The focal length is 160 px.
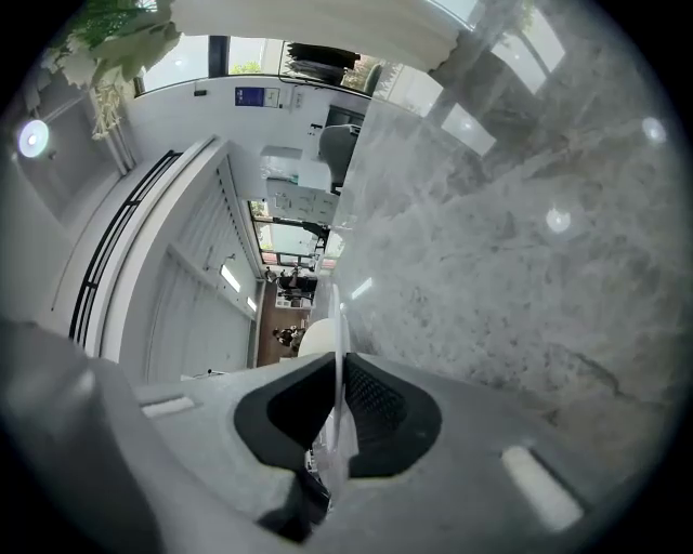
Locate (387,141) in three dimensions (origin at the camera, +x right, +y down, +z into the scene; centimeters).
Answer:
(4.9, -14.8, 14.8)

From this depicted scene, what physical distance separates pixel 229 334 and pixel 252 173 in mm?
3966

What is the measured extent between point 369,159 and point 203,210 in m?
3.313

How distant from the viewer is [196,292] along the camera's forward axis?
231.6 centimetres

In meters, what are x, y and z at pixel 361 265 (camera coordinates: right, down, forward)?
(0.022, -0.011, 0.199)

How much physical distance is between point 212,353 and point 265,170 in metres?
3.848

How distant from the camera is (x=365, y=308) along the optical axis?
0.174 meters

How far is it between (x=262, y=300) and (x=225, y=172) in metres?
3.697

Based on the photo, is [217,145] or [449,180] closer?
[449,180]

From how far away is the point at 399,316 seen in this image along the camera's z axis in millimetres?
115

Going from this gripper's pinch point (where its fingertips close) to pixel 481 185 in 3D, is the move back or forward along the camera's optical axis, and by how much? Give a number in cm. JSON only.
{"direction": "back", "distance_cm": 4.9}

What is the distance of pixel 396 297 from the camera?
0.395 ft

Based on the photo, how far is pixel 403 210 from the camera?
0.391 ft

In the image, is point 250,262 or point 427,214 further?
point 250,262

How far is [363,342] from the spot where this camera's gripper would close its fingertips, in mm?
72

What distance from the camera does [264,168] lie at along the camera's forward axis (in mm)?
2282

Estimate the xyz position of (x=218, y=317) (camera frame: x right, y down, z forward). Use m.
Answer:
(-2.855, 0.986, 3.148)

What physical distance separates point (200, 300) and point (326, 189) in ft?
9.978

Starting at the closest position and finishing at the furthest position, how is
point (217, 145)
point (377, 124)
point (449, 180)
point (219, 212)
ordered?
point (449, 180) < point (377, 124) < point (217, 145) < point (219, 212)

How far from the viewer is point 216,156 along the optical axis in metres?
1.798

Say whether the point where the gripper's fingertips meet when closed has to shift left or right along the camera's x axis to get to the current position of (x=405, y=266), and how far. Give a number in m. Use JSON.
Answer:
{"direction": "right", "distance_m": 0.052}

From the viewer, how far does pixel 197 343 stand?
2.279 metres

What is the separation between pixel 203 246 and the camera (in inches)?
94.39

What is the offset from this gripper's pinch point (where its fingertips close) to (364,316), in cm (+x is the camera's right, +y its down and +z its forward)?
(3.0, -0.7, 6.7)

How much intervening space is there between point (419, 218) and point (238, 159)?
3601 mm

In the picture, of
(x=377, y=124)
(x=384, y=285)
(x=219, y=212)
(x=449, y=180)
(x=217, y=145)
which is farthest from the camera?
(x=219, y=212)

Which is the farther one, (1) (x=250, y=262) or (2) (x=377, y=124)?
(1) (x=250, y=262)
